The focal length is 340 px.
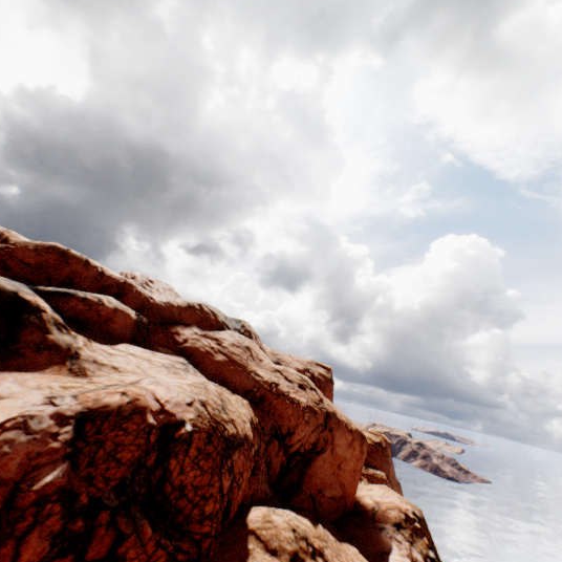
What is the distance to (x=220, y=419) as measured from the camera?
19.3m

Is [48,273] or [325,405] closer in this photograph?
[48,273]

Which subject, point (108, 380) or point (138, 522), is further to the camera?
point (108, 380)

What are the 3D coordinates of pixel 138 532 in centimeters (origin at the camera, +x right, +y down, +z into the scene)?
(-571, 1016, 1375)

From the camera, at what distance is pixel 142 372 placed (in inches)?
847

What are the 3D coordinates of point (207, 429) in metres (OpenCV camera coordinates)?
(-3.86, 7.84, 17.78)

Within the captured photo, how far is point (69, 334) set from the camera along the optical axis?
841 inches

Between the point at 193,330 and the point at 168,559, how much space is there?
18.7 meters

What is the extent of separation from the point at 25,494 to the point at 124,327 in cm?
1498

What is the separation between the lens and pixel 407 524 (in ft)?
106

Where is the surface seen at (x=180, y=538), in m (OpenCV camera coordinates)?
(-4.58, 11.86, 15.64)

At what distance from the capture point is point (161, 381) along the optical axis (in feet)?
64.7

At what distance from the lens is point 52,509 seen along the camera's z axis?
12578 millimetres

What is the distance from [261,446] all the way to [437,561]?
68.1 feet

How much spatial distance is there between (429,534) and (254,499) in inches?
942

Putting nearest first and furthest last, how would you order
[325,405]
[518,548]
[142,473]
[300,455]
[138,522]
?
[138,522] < [142,473] < [300,455] < [325,405] < [518,548]

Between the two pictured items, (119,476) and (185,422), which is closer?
(119,476)

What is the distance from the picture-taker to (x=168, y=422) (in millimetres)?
16732

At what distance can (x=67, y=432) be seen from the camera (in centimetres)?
1461

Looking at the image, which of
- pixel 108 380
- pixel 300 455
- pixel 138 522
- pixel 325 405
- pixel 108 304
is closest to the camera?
pixel 138 522

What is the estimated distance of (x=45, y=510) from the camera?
1250 cm

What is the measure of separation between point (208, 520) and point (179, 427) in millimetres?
4705

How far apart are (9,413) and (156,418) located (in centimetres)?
581
